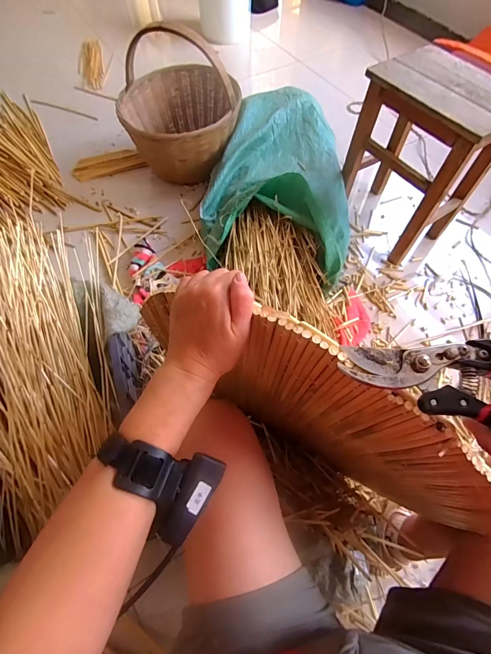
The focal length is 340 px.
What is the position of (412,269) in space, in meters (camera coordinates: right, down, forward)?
(0.549, -0.190, 1.120)

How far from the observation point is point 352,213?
125.6 cm

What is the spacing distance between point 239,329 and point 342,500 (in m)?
0.55

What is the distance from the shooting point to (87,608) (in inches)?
8.39

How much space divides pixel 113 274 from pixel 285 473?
2.611 ft

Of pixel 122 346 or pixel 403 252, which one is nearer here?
pixel 122 346

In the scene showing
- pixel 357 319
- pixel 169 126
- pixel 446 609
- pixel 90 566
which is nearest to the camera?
pixel 90 566

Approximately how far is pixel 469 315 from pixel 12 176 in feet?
5.51

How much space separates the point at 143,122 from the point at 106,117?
13.25 inches

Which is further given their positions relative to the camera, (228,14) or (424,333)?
(228,14)

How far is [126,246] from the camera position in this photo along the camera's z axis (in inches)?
45.30

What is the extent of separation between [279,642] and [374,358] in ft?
1.14

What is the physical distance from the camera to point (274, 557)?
0.42 meters

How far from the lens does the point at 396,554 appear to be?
2.178ft

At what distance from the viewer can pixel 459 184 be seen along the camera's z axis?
1.03m

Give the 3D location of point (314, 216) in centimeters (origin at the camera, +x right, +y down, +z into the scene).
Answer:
(19.2, -30.9, 94.6)

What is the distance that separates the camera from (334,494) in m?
0.68

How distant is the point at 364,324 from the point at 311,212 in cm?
35.9

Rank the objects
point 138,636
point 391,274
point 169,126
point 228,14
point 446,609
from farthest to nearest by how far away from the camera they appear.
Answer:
point 228,14 → point 169,126 → point 391,274 → point 138,636 → point 446,609

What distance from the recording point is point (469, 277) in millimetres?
1117

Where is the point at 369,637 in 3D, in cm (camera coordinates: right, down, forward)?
(13.7, 34.1, 37.4)

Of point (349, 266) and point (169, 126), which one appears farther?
point (169, 126)

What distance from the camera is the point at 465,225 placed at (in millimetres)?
1229
